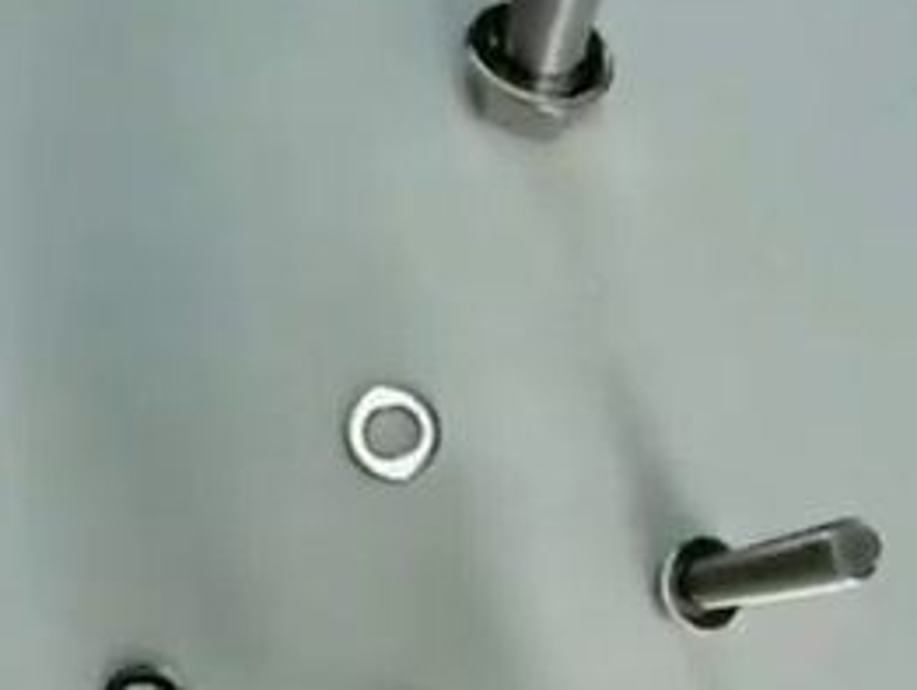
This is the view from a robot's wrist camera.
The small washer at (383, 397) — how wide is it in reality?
0.8 in.

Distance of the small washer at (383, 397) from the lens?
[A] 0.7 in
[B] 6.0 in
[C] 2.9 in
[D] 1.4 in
[B]

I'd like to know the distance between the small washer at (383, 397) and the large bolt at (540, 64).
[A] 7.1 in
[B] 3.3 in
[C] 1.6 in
[B]

